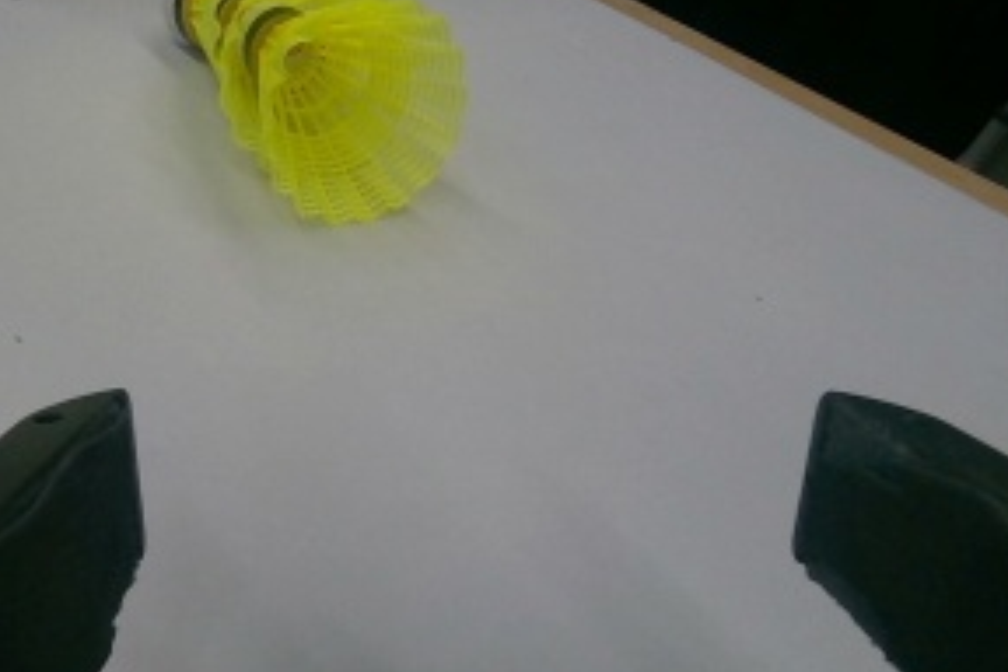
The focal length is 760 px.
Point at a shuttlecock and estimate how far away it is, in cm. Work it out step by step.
Position in the image: (337, 78)
Opposite edges: (230, 124), (444, 21)
Size in the image = √((444 − 230)² + (124 − 21)²) = 237 px
Real size ≈ 6.9 cm
Distance from the camera = focal length × real size / size in the image = 760 × 6.9 / 237 = 22.1 cm
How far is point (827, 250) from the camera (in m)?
0.278
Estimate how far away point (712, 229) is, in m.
0.272
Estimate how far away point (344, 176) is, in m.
0.237
